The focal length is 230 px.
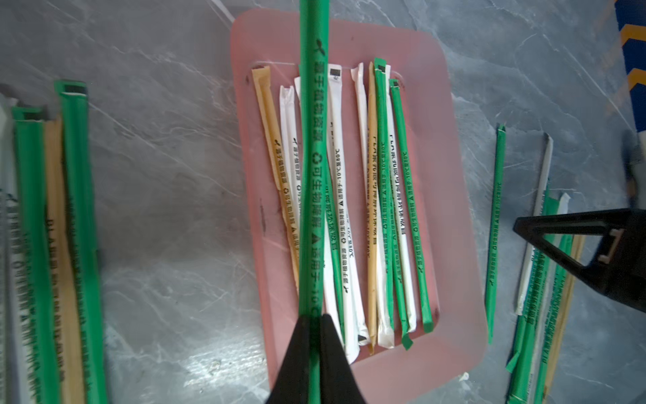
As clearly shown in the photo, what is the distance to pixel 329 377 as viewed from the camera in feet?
0.211

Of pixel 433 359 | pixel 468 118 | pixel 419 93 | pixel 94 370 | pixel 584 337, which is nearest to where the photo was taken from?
pixel 94 370

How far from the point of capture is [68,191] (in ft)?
0.471

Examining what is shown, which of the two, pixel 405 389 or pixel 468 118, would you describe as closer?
pixel 405 389

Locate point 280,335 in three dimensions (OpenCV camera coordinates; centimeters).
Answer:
(-2.9, 10.2, 17.9)

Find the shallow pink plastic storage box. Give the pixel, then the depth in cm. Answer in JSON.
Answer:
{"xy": [461, 244], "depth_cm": 20.7}

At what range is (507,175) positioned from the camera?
28.3 centimetres

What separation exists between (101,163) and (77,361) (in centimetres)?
11.6

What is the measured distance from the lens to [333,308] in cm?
18.4

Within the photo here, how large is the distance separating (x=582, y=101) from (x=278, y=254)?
51.7 cm

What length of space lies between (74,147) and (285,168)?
0.138 metres

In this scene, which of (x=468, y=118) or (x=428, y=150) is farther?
(x=468, y=118)

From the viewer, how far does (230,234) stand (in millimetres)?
174

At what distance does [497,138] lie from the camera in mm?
282

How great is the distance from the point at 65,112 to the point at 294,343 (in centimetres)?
20.0

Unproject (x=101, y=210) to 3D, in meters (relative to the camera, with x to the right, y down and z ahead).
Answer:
(-0.145, 0.007, 0.151)

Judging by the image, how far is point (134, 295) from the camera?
15.3 centimetres

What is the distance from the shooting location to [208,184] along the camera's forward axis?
17.2 centimetres
